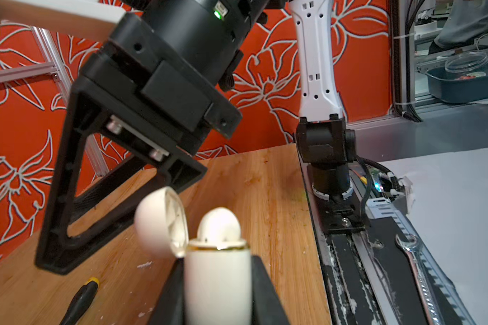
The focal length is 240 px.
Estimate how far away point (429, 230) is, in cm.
33.5
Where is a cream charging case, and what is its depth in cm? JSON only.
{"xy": [217, 293], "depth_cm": 6.8}
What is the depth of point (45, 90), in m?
0.797
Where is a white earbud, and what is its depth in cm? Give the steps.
Pixel: (219, 227)
Edges: (197, 230), (238, 222)
Size in pixels = √((238 − 197)² + (230 − 222)²) = 42 px
Physical size ≈ 1.4 cm
Distance from the camera = focal length × physical size / size in pixels = 240 × 1.4 / 42 = 8.0 cm
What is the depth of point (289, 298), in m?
0.307
